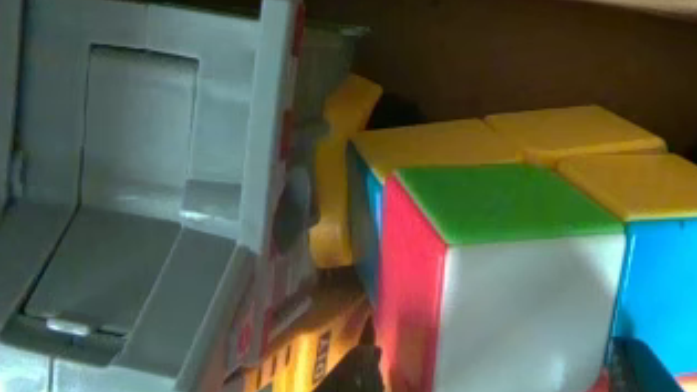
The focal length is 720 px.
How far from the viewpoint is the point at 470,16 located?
0.152m

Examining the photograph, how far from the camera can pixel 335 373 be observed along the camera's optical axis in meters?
0.086

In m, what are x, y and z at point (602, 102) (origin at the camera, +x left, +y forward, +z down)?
(-0.054, 0.146, -0.020)

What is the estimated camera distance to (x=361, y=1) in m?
0.159

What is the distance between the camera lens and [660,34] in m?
0.140

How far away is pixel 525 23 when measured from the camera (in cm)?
14.8

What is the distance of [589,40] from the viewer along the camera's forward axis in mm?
145

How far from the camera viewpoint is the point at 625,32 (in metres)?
0.142

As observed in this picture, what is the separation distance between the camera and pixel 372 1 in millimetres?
158

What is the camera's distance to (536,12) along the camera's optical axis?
0.482 feet

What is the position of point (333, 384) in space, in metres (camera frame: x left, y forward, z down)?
(0.001, 0.084, 0.021)
